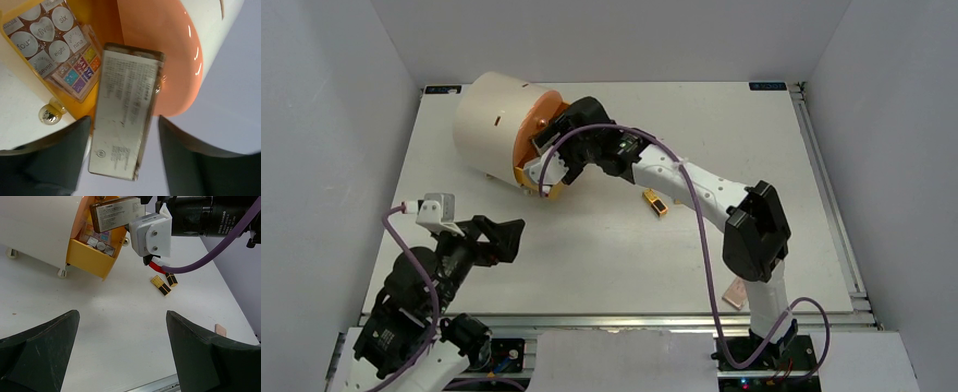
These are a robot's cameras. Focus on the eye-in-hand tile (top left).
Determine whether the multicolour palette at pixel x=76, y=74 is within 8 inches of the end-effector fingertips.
yes
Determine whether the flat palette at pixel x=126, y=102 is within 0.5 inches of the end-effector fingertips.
no
